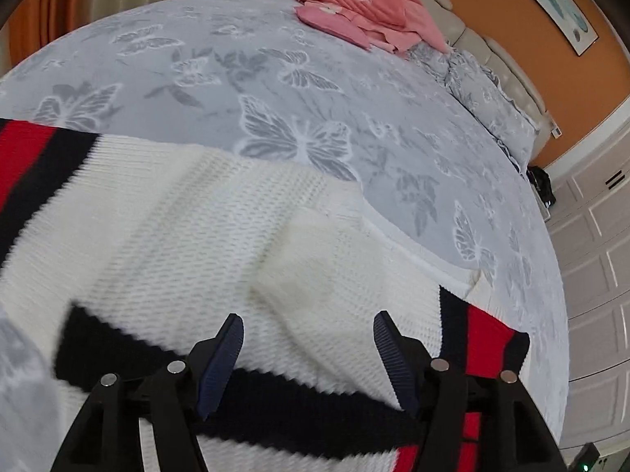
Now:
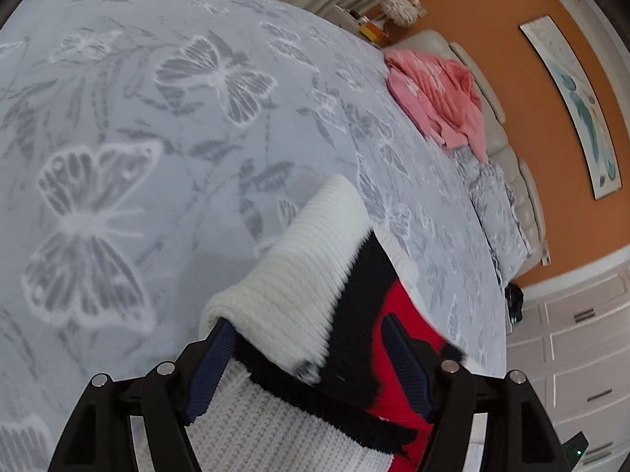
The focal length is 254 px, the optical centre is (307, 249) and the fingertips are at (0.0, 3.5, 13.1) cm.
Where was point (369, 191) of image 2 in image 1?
[264, 128]
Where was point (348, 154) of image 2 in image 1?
[224, 104]
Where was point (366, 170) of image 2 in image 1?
[257, 108]
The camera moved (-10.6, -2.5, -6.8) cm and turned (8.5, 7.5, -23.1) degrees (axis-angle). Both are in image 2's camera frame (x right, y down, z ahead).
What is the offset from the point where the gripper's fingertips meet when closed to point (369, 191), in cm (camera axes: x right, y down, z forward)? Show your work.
In image 1: (264, 128)
Lens distortion: small
Corrected for the turn = (264, 128) rotated by (-8.5, -7.5, 23.1) degrees = (276, 156)
Shift in x = 276 - 369 = -93 px
Pixels from centre = 276 - 307 = -31 px
Depth = (focal length * move right - pixels from centre * move ahead) / shift = (254 * (-10.6) - (-31) * (-6.8)) / (-93) = (-2692.4 - 210.8) / (-93) = -2903.2 / (-93) = 31.2 cm
Right of the camera ~ 7.9 cm
Down from the camera ~ -7.4 cm
Offset = (right, down, depth) - fingertips = (7.9, -7.4, 31.2) - (0.0, 3.5, 13.1) = (7.9, -10.9, 18.1) cm
Would the fingertips close on that exact spot? no
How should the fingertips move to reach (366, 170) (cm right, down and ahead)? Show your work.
In image 1: (257, 108)
Lens distortion: noticeable, but triangulation still works here
Corrected for the turn = (257, 108) rotated by (-8.5, -7.5, 23.1) degrees = (277, 137)
Shift in x = 277 - 366 = -89 px
Pixels from centre = 277 - 307 = -30 px
Depth = (focal length * move right - pixels from centre * move ahead) / shift = (254 * (-10.6) - (-30) * (-6.8)) / (-89) = (-2692.4 - 204) / (-89) = -2896.4 / (-89) = 32.5 cm
Right of the camera ~ 7.9 cm
Down from the camera ~ -10.7 cm
Offset = (right, down, depth) - fingertips = (7.9, -10.7, 32.5) - (0.0, 3.5, 13.1) = (7.9, -14.2, 19.4) cm
Would the fingertips close on that exact spot? no
